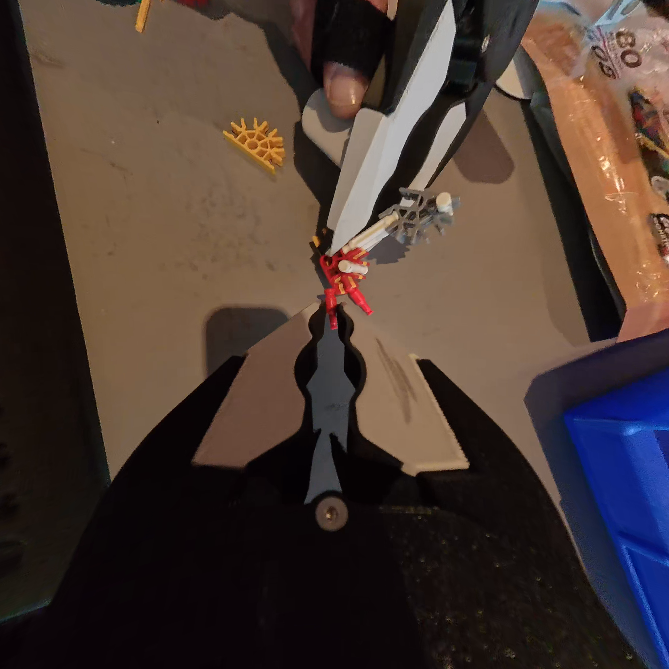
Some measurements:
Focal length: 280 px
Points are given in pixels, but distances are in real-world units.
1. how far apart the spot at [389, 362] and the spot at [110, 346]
15.1 centimetres.
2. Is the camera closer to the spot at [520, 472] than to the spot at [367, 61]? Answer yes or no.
Yes.
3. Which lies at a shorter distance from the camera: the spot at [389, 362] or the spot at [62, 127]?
The spot at [389, 362].
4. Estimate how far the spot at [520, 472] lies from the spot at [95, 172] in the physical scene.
24.1 centimetres.
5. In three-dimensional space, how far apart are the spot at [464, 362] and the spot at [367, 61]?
15.9 centimetres.
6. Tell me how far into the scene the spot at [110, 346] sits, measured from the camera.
15.2 centimetres.
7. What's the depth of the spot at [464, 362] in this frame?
17.9 centimetres.
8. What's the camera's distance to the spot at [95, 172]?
16.3 centimetres.
